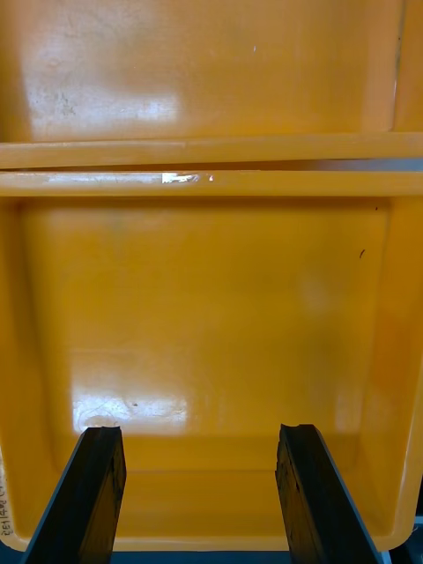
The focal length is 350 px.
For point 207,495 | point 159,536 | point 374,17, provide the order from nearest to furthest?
point 374,17, point 159,536, point 207,495

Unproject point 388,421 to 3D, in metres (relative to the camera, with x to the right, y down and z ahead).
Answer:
(0.154, 0.123, 0.285)

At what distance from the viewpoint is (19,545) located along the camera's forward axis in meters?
0.296

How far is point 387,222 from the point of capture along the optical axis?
0.281m

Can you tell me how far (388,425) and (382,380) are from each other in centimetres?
3.6

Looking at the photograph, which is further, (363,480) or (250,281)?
(363,480)

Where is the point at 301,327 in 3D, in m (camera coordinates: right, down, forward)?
(0.087, 0.048, 0.305)

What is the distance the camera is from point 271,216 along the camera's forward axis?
11.06 inches

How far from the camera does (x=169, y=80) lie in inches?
10.10

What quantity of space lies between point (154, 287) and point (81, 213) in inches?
3.36

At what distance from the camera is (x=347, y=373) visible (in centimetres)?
31.7

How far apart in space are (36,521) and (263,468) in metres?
0.214

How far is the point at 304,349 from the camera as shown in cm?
31.1

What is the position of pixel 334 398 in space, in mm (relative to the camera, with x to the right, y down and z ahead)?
(123, 118, 323)

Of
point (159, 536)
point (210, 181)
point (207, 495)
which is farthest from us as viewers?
point (207, 495)

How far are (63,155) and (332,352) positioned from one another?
26.8cm

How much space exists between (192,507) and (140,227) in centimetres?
25.3

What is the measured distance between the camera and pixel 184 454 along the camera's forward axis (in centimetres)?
33.9

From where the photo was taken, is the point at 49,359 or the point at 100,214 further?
the point at 49,359

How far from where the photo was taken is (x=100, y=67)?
254 mm

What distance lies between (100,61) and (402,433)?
36.4 cm

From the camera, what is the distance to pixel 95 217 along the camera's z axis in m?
0.282

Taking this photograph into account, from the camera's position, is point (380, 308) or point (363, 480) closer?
point (380, 308)
